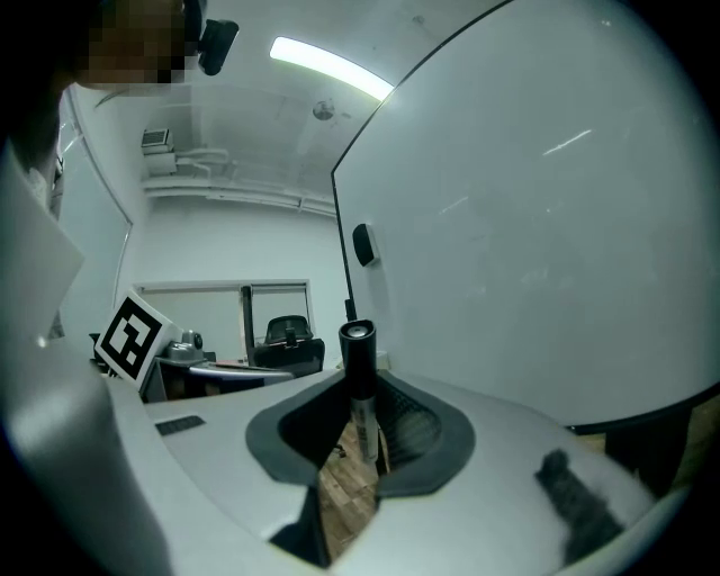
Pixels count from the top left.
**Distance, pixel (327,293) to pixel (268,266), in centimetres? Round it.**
87

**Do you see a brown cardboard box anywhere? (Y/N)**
N.

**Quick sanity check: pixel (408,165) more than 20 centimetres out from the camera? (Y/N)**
Y.

